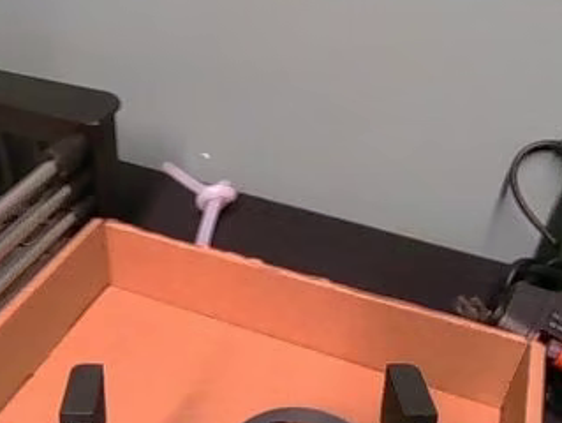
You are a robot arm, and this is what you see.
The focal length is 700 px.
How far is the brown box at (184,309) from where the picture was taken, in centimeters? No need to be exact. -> 34 centimeters
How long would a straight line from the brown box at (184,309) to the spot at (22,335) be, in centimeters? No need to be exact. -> 8 centimeters
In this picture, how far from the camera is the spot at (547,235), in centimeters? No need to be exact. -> 35 centimeters
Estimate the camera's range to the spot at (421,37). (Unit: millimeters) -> 338 millimeters
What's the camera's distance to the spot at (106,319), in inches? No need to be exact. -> 13 inches
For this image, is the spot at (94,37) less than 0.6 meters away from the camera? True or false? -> true
